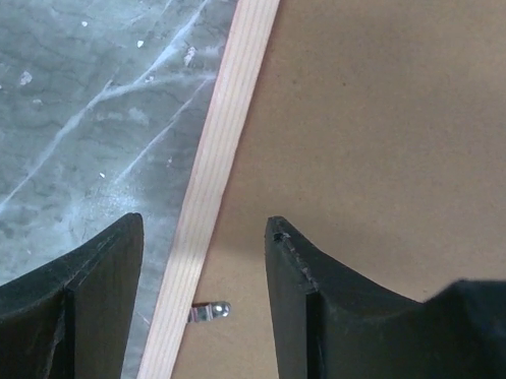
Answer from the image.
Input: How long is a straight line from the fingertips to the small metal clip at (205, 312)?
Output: 0.066 meters.
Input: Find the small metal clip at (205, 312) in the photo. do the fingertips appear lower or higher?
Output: Higher.
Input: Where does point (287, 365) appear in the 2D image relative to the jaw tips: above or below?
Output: Below.
